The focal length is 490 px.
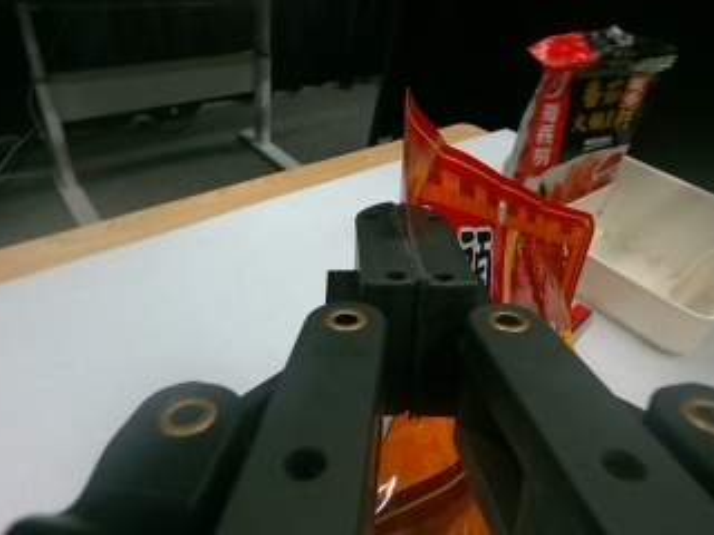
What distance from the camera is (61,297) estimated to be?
383 mm

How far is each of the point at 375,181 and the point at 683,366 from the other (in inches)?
14.48

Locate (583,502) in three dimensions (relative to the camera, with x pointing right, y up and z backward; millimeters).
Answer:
(21, -21, -43)

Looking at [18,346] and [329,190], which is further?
[329,190]

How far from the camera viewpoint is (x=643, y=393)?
0.370 meters

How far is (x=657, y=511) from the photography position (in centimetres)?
4.2

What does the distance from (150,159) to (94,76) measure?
405mm

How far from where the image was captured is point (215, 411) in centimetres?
5.9

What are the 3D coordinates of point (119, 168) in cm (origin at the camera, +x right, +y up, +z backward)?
(-90.2, 37.8, -184.9)

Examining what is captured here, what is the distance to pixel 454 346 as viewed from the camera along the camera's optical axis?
0.283 ft

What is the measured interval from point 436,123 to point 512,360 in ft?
5.395

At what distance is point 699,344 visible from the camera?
0.389m

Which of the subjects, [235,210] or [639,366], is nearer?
[639,366]

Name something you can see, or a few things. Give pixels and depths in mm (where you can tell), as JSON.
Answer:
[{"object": "tray", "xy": [699, 250], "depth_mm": 468}, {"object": "red bag", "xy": [505, 237]}, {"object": "tall bag", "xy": [590, 101], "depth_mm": 443}]

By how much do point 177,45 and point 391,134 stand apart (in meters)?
1.030

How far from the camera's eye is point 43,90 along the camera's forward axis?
143.5 cm

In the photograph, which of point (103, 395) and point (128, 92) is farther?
point (128, 92)

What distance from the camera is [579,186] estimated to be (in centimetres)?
48.6
